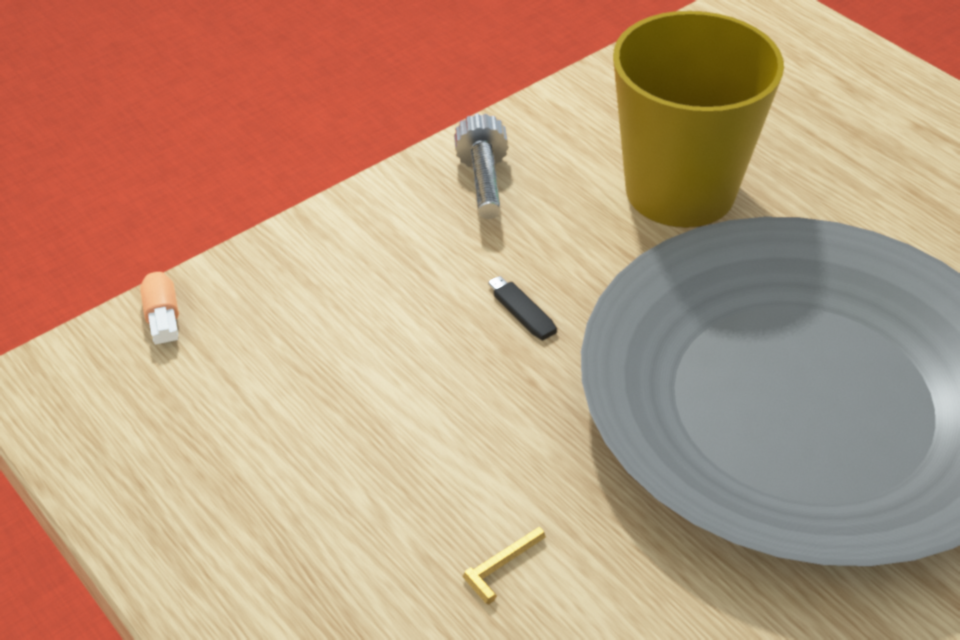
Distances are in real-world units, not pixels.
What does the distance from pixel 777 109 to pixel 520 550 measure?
33.6cm

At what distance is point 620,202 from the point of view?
70.9cm

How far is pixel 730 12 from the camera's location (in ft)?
2.73

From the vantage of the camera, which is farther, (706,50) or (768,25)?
(768,25)

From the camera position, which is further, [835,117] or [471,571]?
[835,117]

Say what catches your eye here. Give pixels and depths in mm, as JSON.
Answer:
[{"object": "hex key", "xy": [498, 562], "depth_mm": 549}, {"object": "plug", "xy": [523, 308], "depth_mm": 648}]

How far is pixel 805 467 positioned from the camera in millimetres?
582

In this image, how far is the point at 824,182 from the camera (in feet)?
2.36

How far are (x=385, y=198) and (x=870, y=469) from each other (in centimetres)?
28.6

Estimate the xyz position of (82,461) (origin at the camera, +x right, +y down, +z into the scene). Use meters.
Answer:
(-0.175, 0.062, 0.592)

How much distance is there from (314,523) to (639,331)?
17.5cm

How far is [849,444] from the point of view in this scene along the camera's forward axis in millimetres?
591

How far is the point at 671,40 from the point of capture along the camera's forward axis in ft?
2.26

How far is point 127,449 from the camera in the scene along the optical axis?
0.60 meters

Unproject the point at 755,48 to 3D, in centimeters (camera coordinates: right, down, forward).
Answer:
(13.8, -13.6, 67.2)

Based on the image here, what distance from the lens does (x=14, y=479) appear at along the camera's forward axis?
59.9 cm

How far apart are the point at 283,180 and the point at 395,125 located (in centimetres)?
19.5

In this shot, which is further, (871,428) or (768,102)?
(768,102)
